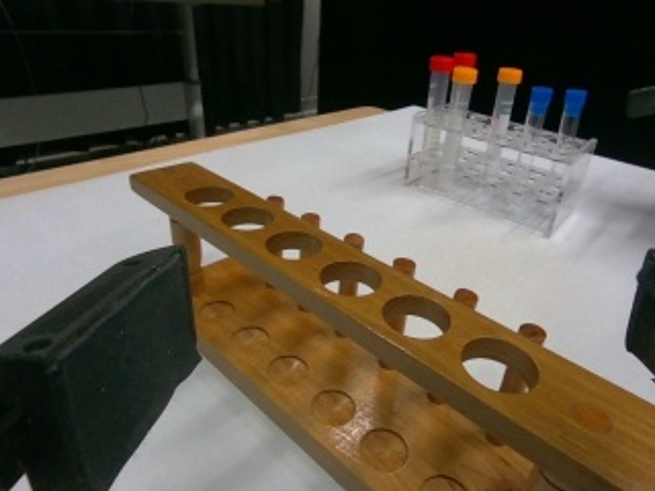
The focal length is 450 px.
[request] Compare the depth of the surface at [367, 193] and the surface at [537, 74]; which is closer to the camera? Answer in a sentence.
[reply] Of the surface at [367, 193] and the surface at [537, 74], nearest the camera position is the surface at [367, 193].
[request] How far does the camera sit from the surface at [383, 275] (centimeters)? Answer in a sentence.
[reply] The surface at [383, 275] appears at a camera distance of 16.4 cm.
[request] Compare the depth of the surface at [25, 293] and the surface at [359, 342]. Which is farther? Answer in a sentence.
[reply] Of the surface at [25, 293] and the surface at [359, 342], the more distant from the viewpoint is the surface at [25, 293].
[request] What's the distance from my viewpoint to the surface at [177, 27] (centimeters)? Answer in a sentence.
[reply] Relative to the camera, the surface at [177, 27] sits at a depth of 201.2 cm.
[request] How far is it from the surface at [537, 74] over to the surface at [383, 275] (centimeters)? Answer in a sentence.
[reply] The Euclidean distance from the surface at [537, 74] to the surface at [383, 275] measures 104.1 cm.
